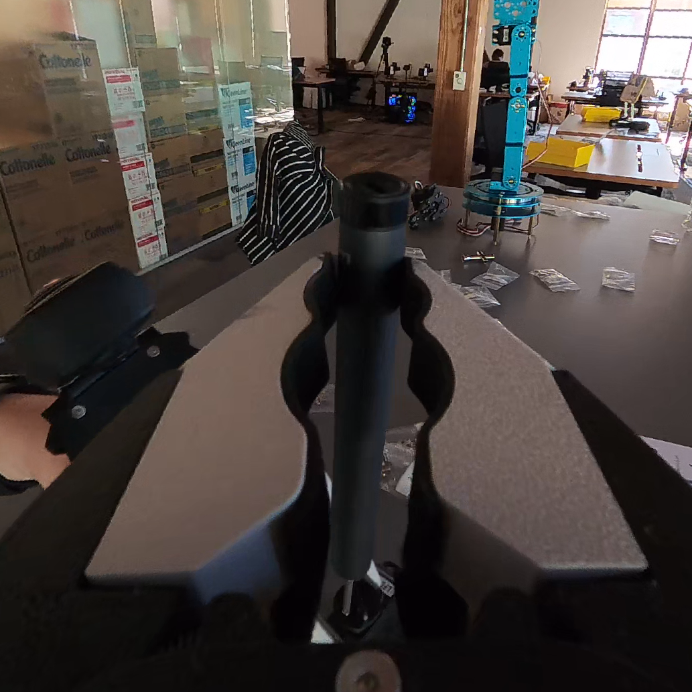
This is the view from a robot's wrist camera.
Operator: What's the distance to the screwdriver handle at (362, 398) from the camera position?
Robot: Around 5.9 inches.
Operator: What's the distance to the spot at (683, 325) from the camera position?
Robot: Around 22.5 inches.
Operator: What's the distance to the spot at (477, 54) from the camera position?
Robot: Around 143.3 inches.
Operator: What's the distance to the spot at (469, 252) from the camera position?
Robot: Around 30.0 inches.
Operator: What's the distance to the spot at (634, 590) from the camera position?
Robot: Around 2.4 inches.
Operator: What's the distance to the spot at (125, 224) from the camera position?
Robot: Around 126.6 inches.
Operator: Kindly provide the distance between the spot at (469, 252) and the screwdriver handle at (362, 398).
Robot: Around 25.7 inches.
